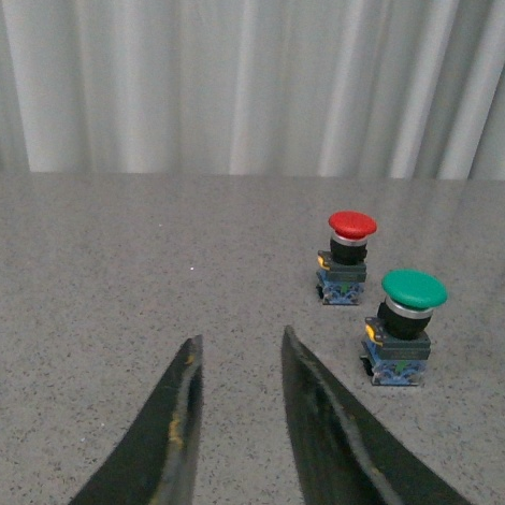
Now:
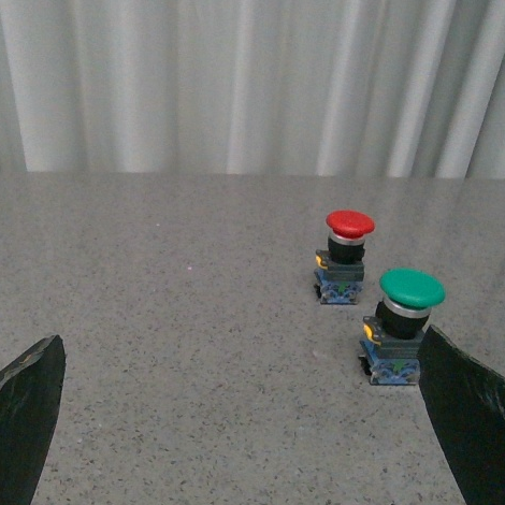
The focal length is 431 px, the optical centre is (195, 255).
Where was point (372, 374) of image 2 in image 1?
[374, 375]
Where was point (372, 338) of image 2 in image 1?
[374, 339]
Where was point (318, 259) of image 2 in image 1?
[320, 260]
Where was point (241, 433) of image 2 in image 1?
[243, 433]
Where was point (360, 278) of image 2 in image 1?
[362, 279]
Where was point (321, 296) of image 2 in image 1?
[323, 296]
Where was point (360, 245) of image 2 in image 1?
[362, 246]
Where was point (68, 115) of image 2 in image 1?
[71, 115]
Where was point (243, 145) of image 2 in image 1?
[245, 146]
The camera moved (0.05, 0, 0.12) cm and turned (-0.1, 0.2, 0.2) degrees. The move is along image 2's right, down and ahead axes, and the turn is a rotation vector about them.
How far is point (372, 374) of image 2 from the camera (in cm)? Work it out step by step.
Match in image 1: (374, 375)
Lens distortion: small
Without the rotation = (374, 375) rotated by (0.1, -0.2, -0.2) degrees = (373, 373)
Parallax in x = 373 − 372 = 1 px, too small to triangulate
Estimated depth ≈ 28.9 cm
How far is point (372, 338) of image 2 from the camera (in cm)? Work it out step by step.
Match in image 1: (374, 339)
Lens distortion: small
Without the rotation = (374, 339) rotated by (0.1, -0.2, -0.2) degrees = (372, 337)
Parallax in y = 337 − 338 = -1 px, too small to triangulate
Estimated depth ≈ 28.0 cm
